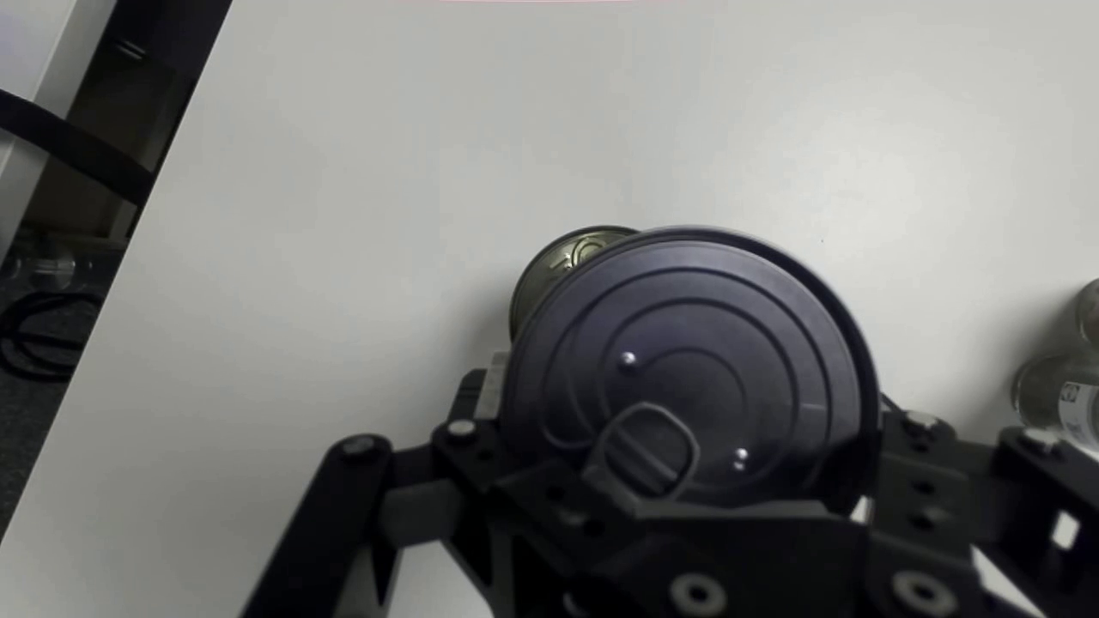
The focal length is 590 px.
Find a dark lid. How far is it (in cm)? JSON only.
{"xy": [692, 340], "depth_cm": 13.3}
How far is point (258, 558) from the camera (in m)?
0.352
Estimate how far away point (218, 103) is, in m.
0.351
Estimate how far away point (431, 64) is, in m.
0.339
